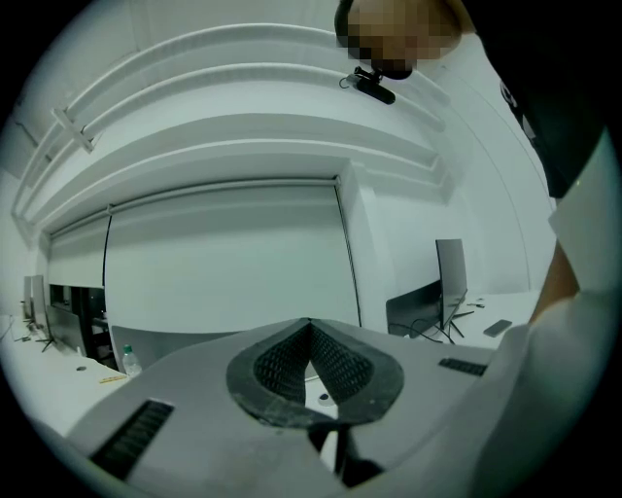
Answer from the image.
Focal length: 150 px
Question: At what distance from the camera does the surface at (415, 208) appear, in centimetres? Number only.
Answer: 86.8

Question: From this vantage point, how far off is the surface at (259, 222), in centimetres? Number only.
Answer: 78.1

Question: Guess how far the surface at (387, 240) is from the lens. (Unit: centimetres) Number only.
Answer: 71.1

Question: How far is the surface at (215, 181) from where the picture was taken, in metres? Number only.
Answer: 0.746

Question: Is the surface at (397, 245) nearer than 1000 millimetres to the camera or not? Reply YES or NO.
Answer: YES.

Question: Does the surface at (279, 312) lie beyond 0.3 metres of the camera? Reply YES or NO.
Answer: YES.

